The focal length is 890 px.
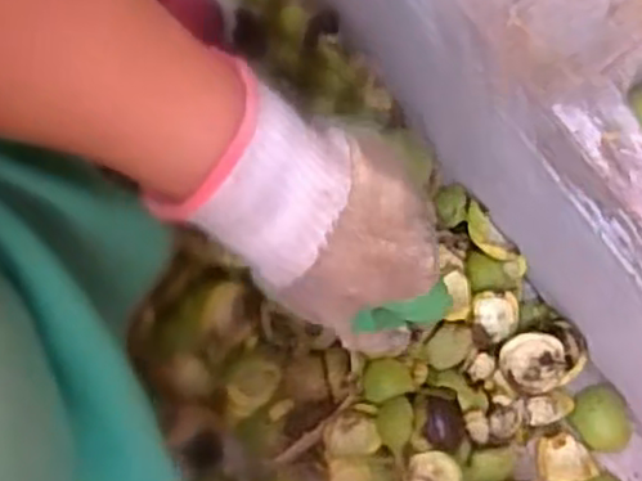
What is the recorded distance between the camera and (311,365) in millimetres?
622

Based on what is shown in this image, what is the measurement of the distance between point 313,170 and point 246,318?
0.916 feet

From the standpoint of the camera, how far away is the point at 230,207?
1.116 ft

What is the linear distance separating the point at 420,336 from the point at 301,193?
0.284 meters

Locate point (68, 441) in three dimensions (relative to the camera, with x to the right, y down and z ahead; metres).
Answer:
(-0.108, 0.085, 0.397)

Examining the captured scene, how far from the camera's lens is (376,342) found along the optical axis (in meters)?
0.435

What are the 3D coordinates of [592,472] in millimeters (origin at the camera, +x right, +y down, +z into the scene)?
(184, 154, 622)

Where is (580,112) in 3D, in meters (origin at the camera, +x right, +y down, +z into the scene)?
(0.127, -0.063, 0.427)

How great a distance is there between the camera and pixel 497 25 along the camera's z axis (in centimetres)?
44.2

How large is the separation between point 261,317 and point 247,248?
0.269 m

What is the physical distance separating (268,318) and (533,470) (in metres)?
0.208

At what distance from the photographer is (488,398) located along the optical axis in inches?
24.88

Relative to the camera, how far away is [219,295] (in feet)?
2.029

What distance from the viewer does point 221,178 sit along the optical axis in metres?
0.330

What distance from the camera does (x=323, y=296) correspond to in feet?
1.234

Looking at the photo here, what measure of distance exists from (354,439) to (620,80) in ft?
1.014

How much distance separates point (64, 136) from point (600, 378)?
454mm

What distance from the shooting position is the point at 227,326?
60.8 cm
